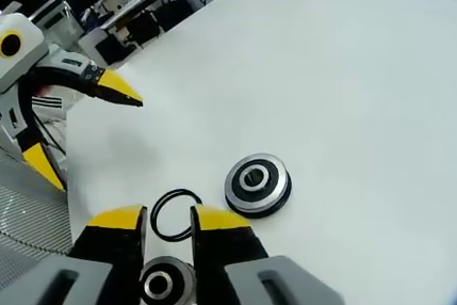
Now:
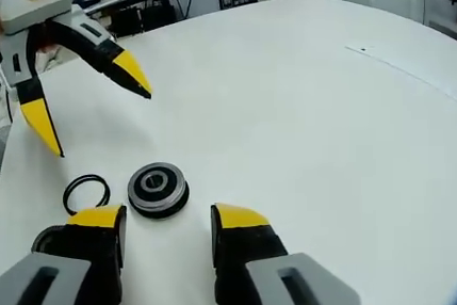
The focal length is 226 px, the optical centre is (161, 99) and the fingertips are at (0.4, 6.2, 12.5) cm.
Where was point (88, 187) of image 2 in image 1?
[177, 203]
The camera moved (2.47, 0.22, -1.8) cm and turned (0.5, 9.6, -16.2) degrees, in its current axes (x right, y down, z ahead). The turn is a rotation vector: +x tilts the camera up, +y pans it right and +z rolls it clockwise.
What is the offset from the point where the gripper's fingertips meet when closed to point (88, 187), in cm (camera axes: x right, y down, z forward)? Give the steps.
Same point in image 1: (177, 203)
Lens distortion: too large to triangulate
Depth ~ 18.2 cm
Right of the camera ~ -6.4 cm
Down from the camera ~ 7.7 cm
From the fingertips = (right, down, depth) - fingertips = (-6.4, 7.7, 18.2) - (0.4, 6.2, 12.5) = (-6.8, 1.5, 5.7) cm
Between the fingers? no
